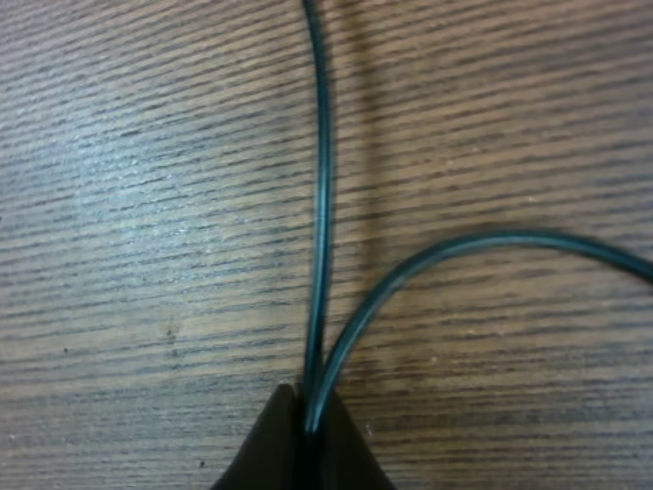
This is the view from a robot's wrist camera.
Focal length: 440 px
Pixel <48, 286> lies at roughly 4.3in from the camera.
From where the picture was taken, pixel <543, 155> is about 3.4in away.
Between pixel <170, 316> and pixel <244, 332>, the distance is 0.7in.
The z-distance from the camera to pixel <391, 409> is 3.8in.
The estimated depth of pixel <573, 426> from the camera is 3.6in.
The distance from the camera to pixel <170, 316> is 4.1in.
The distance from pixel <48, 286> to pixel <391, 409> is 3.5in.
